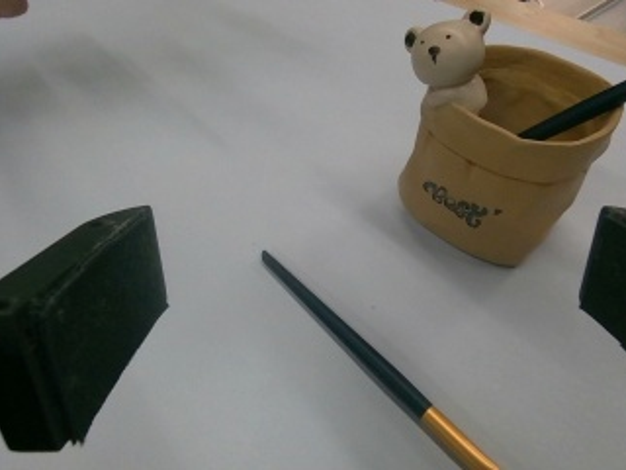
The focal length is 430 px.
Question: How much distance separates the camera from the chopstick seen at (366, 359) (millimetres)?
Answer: 177 mm

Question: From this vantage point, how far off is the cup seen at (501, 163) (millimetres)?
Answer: 161 mm

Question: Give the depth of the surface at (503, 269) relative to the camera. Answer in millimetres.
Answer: 203 mm

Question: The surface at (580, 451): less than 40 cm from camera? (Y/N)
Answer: Y

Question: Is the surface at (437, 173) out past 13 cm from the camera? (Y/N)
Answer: Y

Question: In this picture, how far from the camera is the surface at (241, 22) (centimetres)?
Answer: 41 cm

